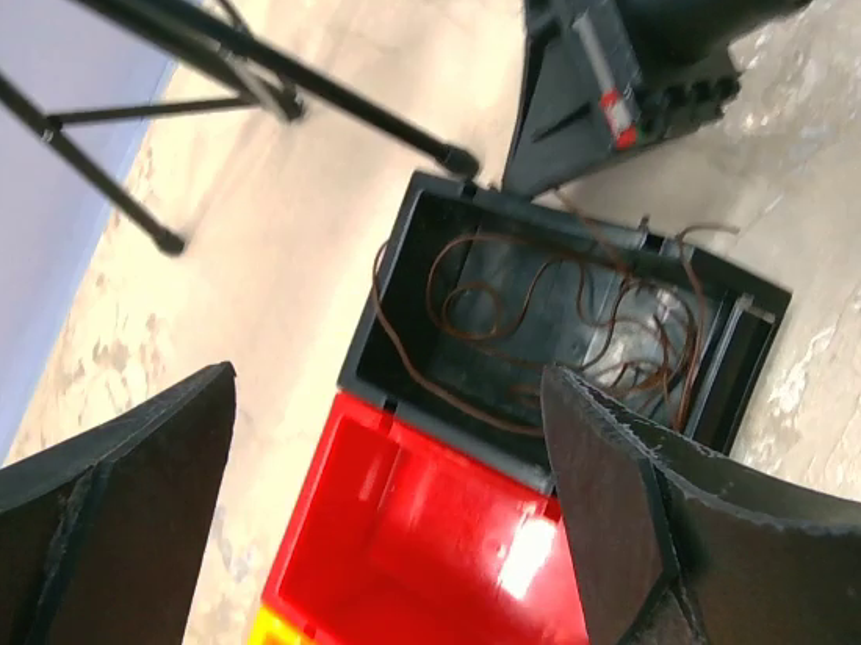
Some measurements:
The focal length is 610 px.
<question>If the black plastic bin near (745,307) were dragged vertically to the bottom of the photo, would the bottom-right quarter contain it? Answer in JSON.</question>
<answer>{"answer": "yes"}</answer>
<question>Placing a thin print of this photo face up on a lightbox and looking down, which side would the black plastic bin near (745,307) appear on: right or left? Answer in JSON.</question>
<answer>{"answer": "right"}</answer>
